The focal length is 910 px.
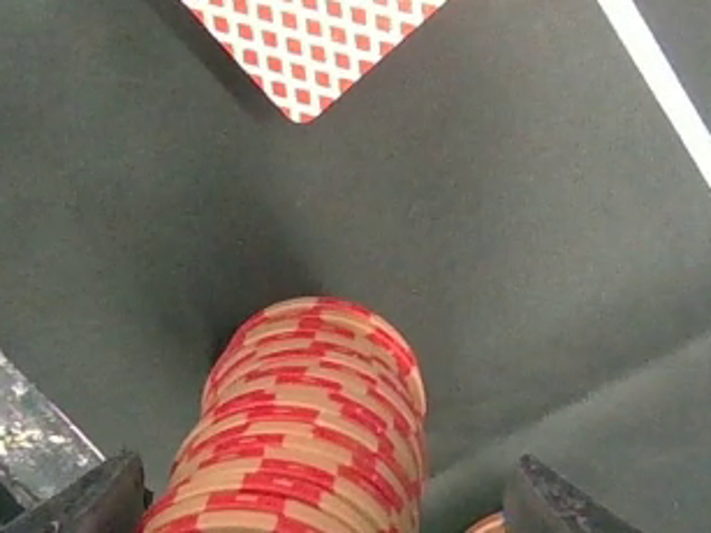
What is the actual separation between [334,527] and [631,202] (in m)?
0.081

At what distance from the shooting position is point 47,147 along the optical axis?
6.48 inches

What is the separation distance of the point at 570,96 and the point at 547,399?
0.058 m

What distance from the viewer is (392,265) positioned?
0.168m

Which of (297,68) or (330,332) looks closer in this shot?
(297,68)

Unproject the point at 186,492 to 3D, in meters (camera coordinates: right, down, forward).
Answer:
(-0.023, 0.030, 0.119)

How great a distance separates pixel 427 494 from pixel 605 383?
43 mm

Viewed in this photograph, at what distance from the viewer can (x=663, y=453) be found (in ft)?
0.585

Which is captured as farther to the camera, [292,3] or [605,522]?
[292,3]

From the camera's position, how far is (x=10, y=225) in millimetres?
171

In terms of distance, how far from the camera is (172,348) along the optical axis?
17.8 centimetres

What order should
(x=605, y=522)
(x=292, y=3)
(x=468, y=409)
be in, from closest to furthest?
(x=605, y=522), (x=292, y=3), (x=468, y=409)

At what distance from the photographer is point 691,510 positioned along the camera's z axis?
0.600 ft

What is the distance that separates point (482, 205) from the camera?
0.162 metres

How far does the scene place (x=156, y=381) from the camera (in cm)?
18.1

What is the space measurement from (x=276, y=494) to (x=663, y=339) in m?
0.087

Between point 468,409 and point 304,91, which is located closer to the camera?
point 304,91

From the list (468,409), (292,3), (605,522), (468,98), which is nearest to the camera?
(605,522)

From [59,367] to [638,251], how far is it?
0.113m

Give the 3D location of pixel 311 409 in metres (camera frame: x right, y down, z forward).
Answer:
(-0.007, 0.021, 0.134)

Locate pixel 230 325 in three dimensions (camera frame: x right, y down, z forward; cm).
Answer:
(-2.4, 1.2, 17.5)

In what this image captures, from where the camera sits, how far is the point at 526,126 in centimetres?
15.6
